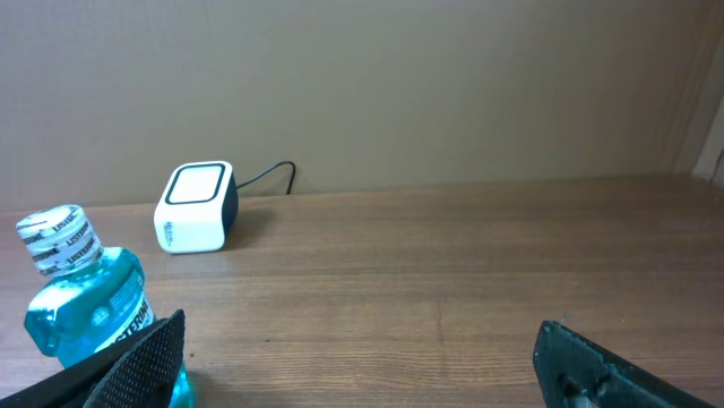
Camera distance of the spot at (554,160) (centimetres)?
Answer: 61.0 cm
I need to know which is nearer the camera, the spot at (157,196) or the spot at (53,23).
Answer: the spot at (53,23)
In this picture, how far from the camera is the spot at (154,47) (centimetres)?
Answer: 54.3 cm
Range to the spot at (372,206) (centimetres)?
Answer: 57.3 cm
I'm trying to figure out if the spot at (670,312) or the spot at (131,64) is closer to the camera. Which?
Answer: the spot at (670,312)
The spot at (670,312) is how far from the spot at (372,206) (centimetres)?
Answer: 36.9 cm
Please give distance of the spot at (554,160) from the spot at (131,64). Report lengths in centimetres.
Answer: 69.0 cm
